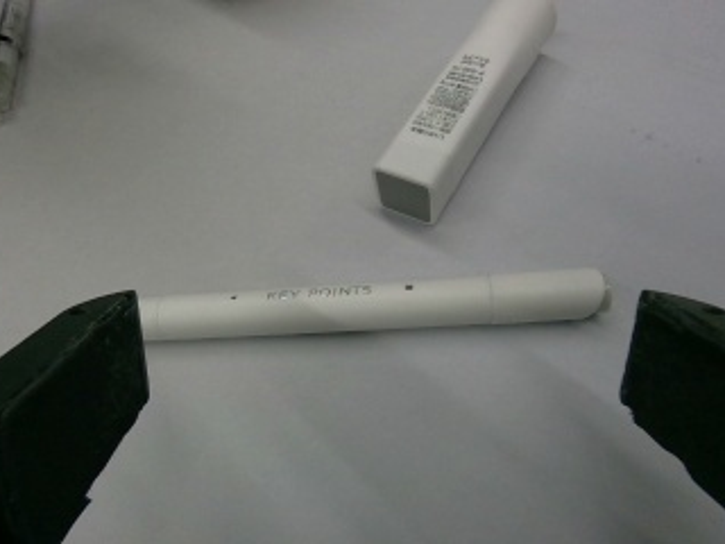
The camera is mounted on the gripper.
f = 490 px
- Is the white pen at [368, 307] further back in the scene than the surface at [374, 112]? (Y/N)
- N.
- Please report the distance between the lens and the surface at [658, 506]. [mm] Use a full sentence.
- The camera sees the surface at [658, 506] at a depth of 105 millimeters.
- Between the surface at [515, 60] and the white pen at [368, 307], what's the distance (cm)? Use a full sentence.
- The surface at [515, 60] and the white pen at [368, 307] are 9.3 centimeters apart.
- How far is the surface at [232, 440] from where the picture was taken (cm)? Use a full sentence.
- Looking through the camera, the surface at [232, 440] is about 12.5 centimeters away.
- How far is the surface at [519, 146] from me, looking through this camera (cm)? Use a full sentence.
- The surface at [519, 146] appears at a camera distance of 16.2 centimeters.
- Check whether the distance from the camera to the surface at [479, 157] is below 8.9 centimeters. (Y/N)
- N.
